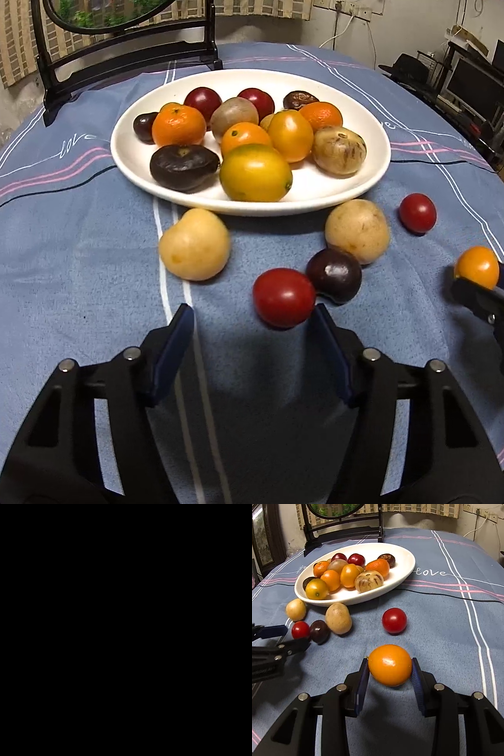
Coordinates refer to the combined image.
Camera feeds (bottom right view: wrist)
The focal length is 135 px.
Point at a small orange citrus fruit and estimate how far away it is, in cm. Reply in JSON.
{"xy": [390, 665], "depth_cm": 9.9}
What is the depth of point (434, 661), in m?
0.143
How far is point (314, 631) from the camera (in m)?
0.152
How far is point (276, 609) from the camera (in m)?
0.218
